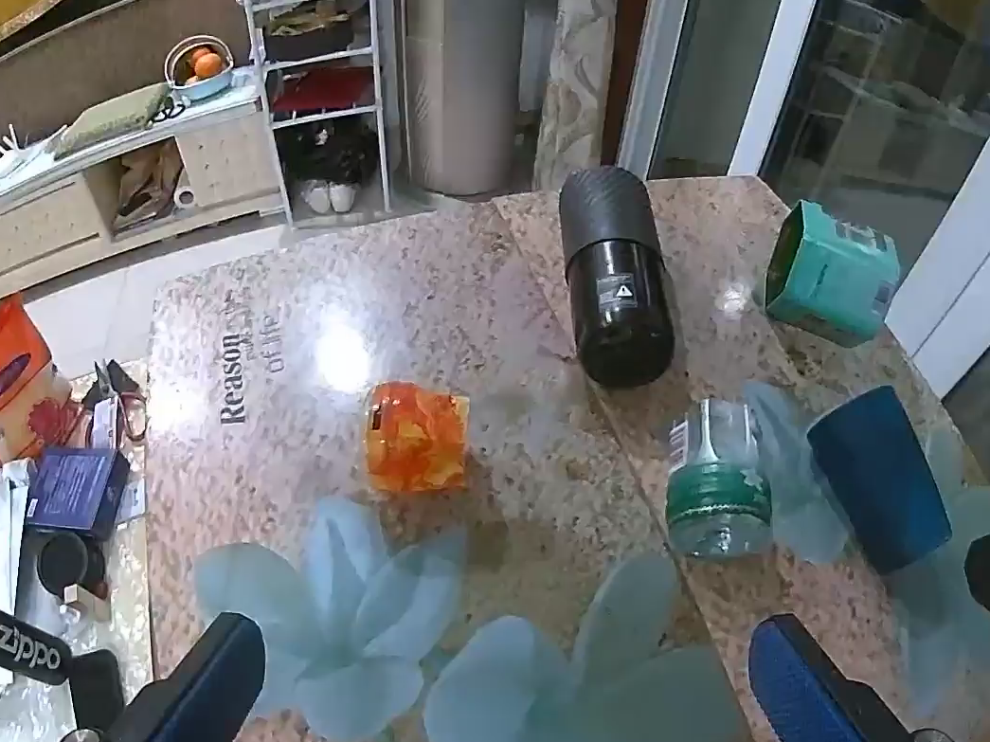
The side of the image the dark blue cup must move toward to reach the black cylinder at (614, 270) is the left.
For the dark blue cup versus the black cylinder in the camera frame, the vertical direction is down.
